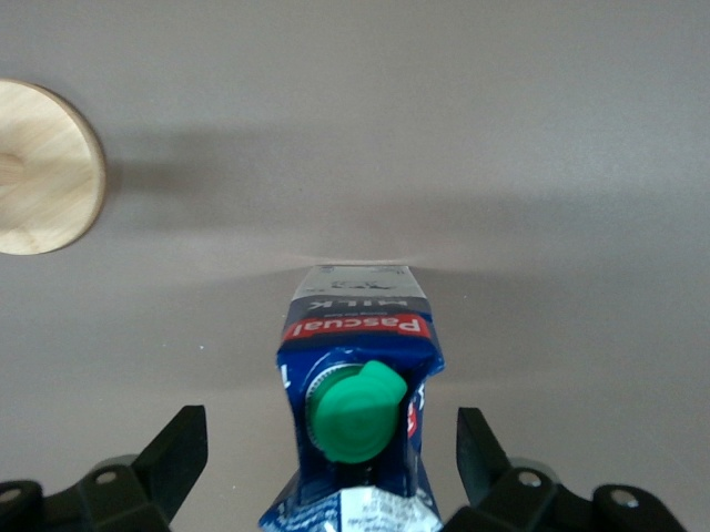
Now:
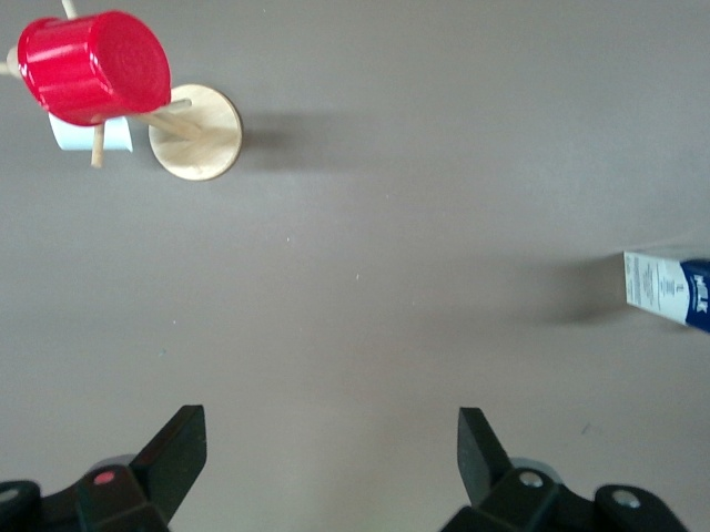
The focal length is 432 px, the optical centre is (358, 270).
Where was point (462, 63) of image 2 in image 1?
[492, 35]
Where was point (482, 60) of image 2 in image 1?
[527, 28]
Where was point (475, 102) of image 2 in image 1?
[516, 104]
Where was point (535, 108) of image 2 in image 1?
[617, 112]
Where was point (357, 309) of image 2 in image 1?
hidden
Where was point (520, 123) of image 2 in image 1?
[593, 139]
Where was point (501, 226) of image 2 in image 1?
[560, 312]
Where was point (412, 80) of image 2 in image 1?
[404, 66]
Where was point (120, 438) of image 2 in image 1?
out of view
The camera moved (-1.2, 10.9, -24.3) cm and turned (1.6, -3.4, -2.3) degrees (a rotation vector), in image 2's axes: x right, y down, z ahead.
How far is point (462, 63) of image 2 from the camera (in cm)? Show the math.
Match in image 1: (492, 35)
Lens distortion: small
With the camera's turn undone = (492, 35) rotated by (-1.6, 3.4, 2.3) degrees = (528, 52)
Parallax in x = 528 − 462 = 66 px
Pixels from centre = 528 − 358 = 170 px
Depth = (focal length × move right − pixels from centre × move ahead) ÷ parallax = (432 × (-1.2) − 170 × (-24.3)) ÷ 66 = (-518.4 − (-4131)) ÷ 66 = 3612.6 ÷ 66 = 54.7 cm
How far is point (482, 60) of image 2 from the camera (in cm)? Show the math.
Match in image 1: (527, 28)
Lens distortion: small
With the camera's turn undone = (527, 28) rotated by (-1.6, 3.4, 2.3) degrees = (564, 45)
Parallax in x = 564 − 482 = 82 px
Pixels from centre = 564 − 358 = 206 px
Depth = (focal length × move right − pixels from centre × move ahead) ÷ parallax = (432 × (-1.2) − 206 × (-24.3)) ÷ 82 = (-518.4 − (-5005.8)) ÷ 82 = 4487.4 ÷ 82 = 54.7 cm
